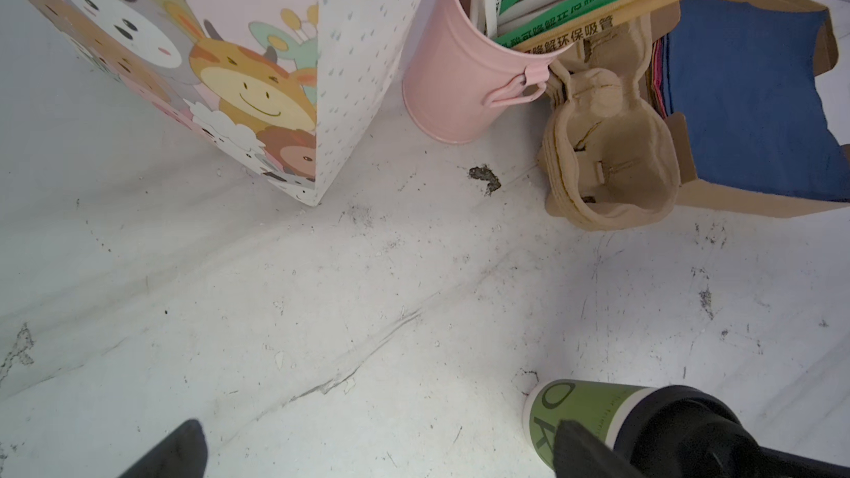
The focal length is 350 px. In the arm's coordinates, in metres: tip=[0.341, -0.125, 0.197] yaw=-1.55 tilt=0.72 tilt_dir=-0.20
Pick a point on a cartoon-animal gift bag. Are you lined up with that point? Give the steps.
Cartoon-animal gift bag: at (254, 34)
Where the gripper would land if lowered straight down: (334, 372)
Error right in the picture ≈ -0.043 m
Error up in the picture ≈ 0.122 m
Picture right, in the arm's axes = (cos(yaw), sin(yaw)) = (cos(-1.55), sin(-1.55)) = (0.021, -1.000)
Picture up, in the arm's axes = (-sin(yaw), cos(yaw)) = (1.000, 0.021)
Move = error right * picture right + error up * picture up = -0.043 * (0.021, -1.000) + 0.122 * (1.000, 0.021) = (0.121, 0.046) m
New position = tip + move = (0.341, -0.125) + (0.121, 0.046) = (0.462, -0.079) m
Length of the move = sqrt(0.121^2 + 0.046^2) = 0.129 m
Lined up (within 0.02 m)? 0.129 >= 0.02, so no
